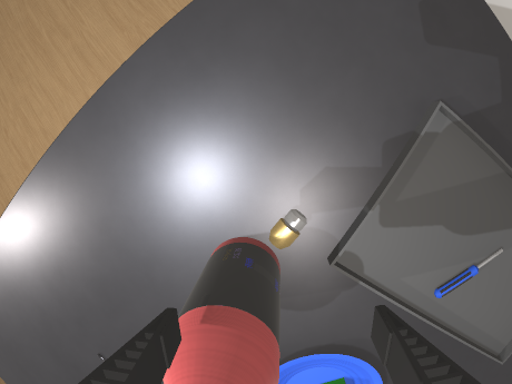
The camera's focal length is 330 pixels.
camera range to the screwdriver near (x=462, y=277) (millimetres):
279
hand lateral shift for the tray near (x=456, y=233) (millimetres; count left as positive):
-180
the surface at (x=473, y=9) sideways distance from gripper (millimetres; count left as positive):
-199
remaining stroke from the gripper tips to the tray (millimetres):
158
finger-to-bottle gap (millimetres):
42
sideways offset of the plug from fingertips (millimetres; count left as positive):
-11
